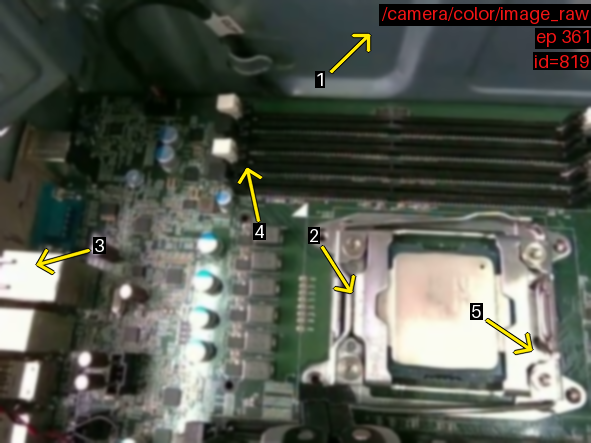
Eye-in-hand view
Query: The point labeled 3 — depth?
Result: 15.6 centimetres
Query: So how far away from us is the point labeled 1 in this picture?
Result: 16.8 centimetres
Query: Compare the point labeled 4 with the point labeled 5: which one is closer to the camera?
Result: The point labeled 5
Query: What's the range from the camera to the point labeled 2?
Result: 17.1 centimetres
